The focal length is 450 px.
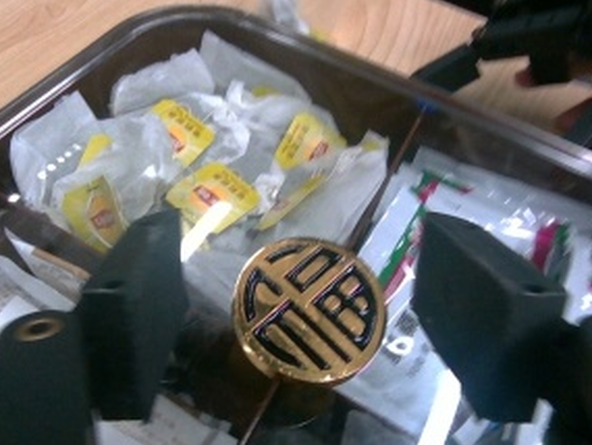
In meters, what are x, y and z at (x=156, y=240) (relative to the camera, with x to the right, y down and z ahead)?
(-0.027, 0.003, 0.087)

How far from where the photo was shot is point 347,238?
15.4 cm

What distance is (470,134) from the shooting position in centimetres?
18.9

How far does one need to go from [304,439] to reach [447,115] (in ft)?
0.439

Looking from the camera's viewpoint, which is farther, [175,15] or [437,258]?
[175,15]

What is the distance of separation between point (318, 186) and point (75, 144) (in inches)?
3.58

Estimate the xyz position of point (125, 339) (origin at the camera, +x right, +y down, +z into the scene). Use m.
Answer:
(-0.027, 0.019, 0.070)

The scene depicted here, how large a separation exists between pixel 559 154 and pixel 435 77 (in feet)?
0.323

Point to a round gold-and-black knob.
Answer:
(310, 312)

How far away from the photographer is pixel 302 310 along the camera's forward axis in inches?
3.69

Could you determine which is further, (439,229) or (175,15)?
(175,15)

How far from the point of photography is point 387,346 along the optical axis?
0.447ft

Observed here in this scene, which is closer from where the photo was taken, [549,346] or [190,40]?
[549,346]

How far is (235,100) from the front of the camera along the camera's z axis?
0.209 meters

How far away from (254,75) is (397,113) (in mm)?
67

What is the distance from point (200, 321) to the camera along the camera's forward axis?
0.131 metres

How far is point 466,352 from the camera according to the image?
8.3 cm

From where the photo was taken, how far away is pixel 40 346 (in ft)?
0.204
